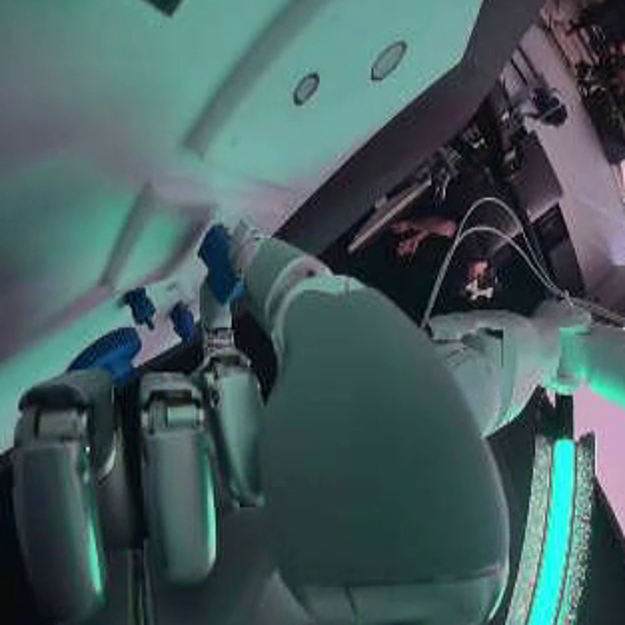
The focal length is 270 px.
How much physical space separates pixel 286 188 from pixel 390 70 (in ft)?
0.289

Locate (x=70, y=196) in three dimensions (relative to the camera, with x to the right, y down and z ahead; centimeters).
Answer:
(-7.0, -3.0, 5.8)

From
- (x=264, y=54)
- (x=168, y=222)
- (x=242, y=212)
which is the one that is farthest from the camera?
(x=242, y=212)

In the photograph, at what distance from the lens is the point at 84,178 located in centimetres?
5.8

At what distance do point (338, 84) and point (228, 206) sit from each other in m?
0.073

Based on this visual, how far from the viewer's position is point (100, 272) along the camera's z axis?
0.097 meters

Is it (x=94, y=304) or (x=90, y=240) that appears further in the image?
(x=94, y=304)

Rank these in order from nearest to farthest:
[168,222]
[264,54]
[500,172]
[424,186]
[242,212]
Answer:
1. [264,54]
2. [168,222]
3. [242,212]
4. [500,172]
5. [424,186]

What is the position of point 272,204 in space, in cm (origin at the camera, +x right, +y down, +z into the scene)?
(-2.6, -6.0, 18.1)

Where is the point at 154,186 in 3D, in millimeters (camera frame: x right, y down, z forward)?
(-56, -38, 85)

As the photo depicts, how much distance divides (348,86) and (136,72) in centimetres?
9.6

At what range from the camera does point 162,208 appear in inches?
3.70

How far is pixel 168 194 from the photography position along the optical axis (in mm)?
92

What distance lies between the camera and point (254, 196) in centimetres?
14.9

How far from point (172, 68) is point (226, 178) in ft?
0.194

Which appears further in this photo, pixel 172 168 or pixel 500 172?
pixel 500 172

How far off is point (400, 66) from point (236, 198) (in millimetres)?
108

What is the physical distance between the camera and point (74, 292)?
3.50 inches

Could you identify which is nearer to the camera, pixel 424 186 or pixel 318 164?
pixel 318 164

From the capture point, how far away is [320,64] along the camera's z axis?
8.8 centimetres

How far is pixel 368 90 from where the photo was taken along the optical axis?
0.130 m

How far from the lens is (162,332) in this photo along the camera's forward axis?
248 mm

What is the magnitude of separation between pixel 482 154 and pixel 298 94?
62.5 cm
